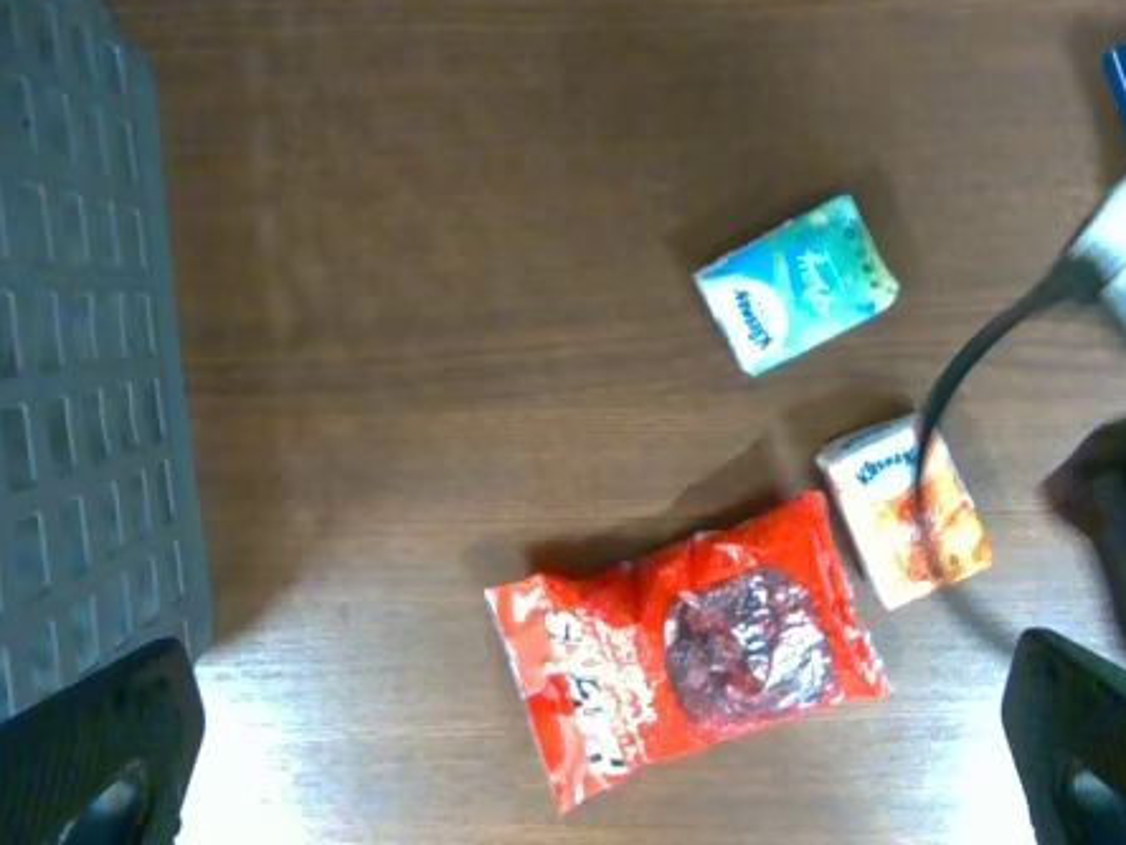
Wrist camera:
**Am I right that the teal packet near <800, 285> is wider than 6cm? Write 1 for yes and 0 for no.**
1

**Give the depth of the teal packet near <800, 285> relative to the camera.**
About 358mm.

